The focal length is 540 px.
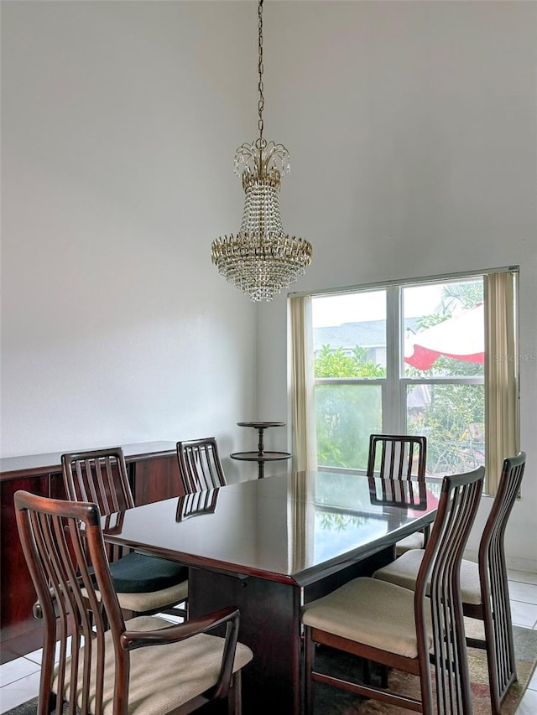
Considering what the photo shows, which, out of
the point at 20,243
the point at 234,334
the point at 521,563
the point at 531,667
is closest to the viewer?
the point at 531,667

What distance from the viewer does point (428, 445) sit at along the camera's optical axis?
178 inches

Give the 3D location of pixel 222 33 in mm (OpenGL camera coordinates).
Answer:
(-432, 3060, -5148)

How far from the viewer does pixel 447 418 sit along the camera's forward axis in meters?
4.45

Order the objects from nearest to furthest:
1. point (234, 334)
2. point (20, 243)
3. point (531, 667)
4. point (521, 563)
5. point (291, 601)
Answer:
point (291, 601) < point (531, 667) < point (20, 243) < point (521, 563) < point (234, 334)

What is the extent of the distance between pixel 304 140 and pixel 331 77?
0.60 metres

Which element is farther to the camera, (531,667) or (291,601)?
(531,667)

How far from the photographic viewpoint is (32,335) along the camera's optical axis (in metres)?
3.45

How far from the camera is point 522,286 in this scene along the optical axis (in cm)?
404

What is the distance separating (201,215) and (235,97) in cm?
136

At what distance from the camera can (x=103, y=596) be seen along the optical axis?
1432 millimetres

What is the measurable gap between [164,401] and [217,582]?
240 centimetres

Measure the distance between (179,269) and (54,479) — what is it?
2.22 metres

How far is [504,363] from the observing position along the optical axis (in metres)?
4.12

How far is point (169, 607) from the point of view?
7.72 feet

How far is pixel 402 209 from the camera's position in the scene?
15.3 feet

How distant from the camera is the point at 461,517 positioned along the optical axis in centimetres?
190

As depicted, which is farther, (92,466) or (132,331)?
(132,331)

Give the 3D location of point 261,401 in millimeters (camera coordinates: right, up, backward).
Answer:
(-72, -450, -5512)

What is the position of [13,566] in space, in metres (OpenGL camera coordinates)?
(-1.32, -1.08, -2.81)

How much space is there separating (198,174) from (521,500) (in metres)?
3.75

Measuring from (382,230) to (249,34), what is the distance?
2.54m

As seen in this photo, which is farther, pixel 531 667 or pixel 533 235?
pixel 533 235
